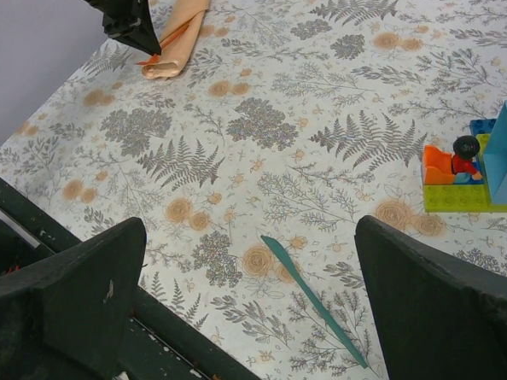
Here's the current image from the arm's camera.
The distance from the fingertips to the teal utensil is 0.320 m.
